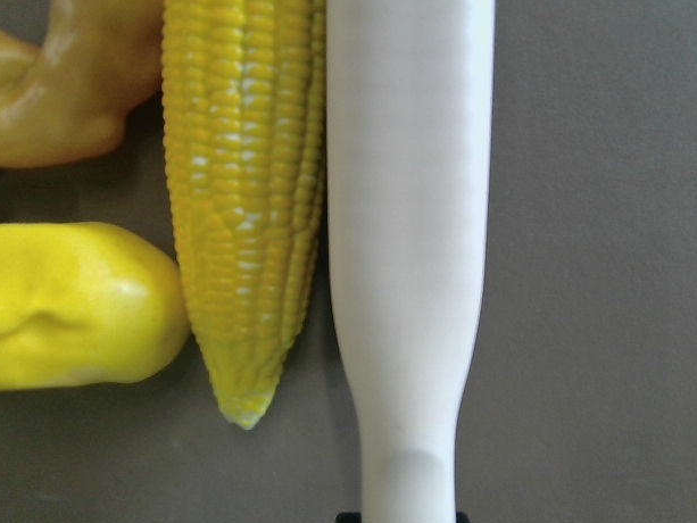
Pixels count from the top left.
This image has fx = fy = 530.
1. I'd like the distance from the camera to the spot at (497,61). [inches]
6.8 inches
2. The spot at (442,507) or the spot at (605,365), which one's closer?
the spot at (442,507)
3. Is it the case that the spot at (492,373) lies farther from the camera than the spot at (421,490)?
yes
